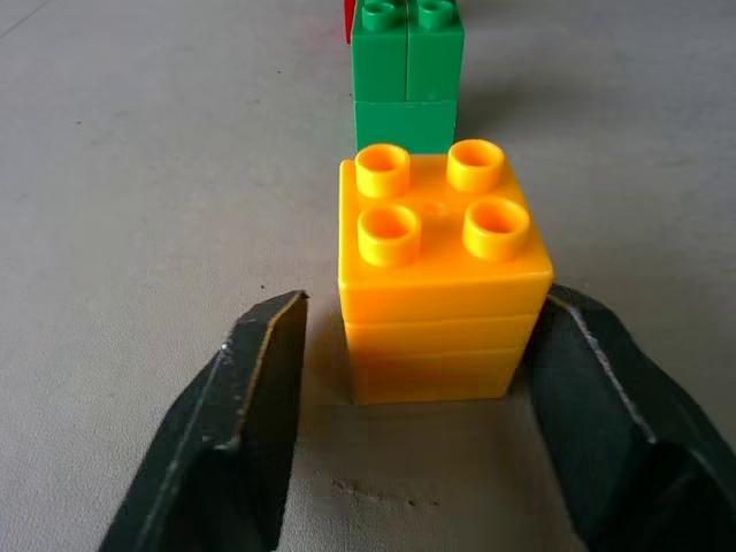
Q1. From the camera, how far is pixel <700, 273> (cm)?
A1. About 10.7 centimetres from the camera.

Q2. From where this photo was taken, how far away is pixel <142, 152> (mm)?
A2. Close to 153 millimetres.

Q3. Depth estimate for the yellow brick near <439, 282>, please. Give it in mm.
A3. Close to 69 millimetres.

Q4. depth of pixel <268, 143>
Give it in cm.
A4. Depth: 15.2 centimetres.

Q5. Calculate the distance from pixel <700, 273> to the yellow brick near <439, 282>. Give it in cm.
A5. Estimated: 7.9 centimetres.

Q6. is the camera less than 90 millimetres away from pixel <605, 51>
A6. no

